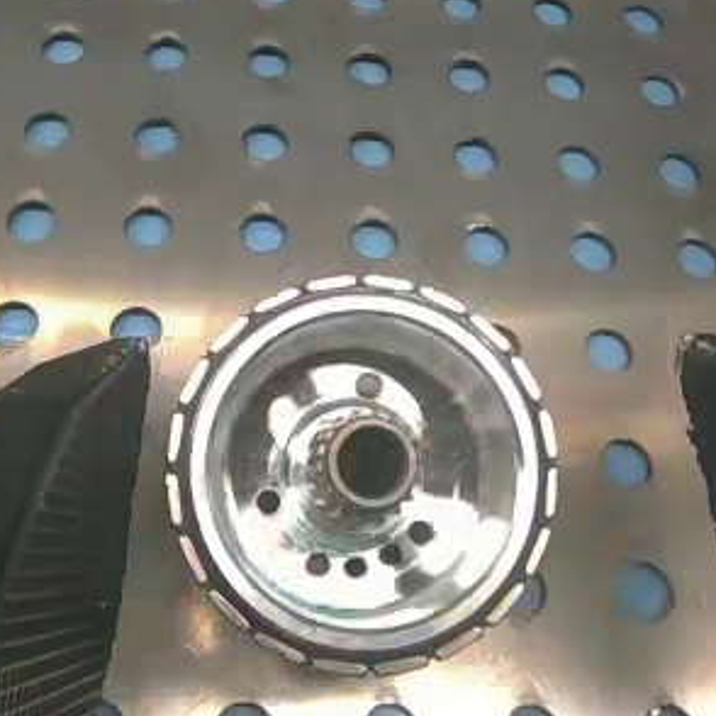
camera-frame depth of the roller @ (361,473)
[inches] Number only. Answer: 4.2
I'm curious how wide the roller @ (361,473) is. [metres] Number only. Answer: 0.043
